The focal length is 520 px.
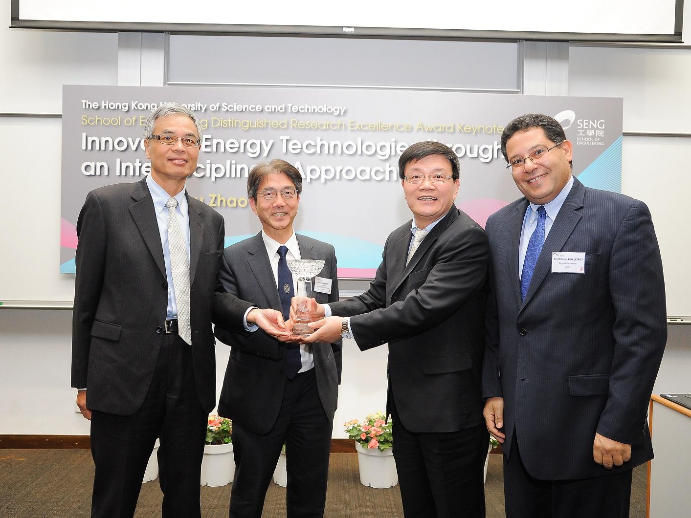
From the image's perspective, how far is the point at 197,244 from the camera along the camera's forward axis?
2.05m

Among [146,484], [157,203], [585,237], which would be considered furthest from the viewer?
[146,484]

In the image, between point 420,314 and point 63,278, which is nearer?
point 420,314

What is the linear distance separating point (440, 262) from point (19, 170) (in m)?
3.54

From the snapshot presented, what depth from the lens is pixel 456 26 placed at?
3.90m

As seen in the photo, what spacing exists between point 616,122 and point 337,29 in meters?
2.19

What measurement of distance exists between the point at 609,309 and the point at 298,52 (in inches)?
130

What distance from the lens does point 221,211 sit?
12.8ft

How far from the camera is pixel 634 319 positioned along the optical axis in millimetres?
1571

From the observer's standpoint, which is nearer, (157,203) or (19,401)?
(157,203)

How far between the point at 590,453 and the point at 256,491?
1255 millimetres

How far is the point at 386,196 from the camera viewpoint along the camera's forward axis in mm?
3955

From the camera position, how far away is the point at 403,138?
3.92m

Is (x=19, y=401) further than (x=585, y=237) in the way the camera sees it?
Yes

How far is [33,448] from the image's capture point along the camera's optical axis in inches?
161

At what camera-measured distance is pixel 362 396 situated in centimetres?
417

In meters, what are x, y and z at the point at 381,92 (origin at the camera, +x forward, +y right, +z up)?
(3.91, 0.27, 1.24)

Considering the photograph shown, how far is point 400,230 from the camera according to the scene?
7.44 feet

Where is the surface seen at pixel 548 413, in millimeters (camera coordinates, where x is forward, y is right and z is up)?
(1654, 637, -486)

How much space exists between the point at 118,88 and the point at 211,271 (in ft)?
7.96

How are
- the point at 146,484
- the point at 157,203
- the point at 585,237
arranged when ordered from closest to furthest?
the point at 585,237
the point at 157,203
the point at 146,484

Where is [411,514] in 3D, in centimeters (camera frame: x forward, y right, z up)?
(199, 25, -97)

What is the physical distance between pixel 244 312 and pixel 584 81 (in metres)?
3.50
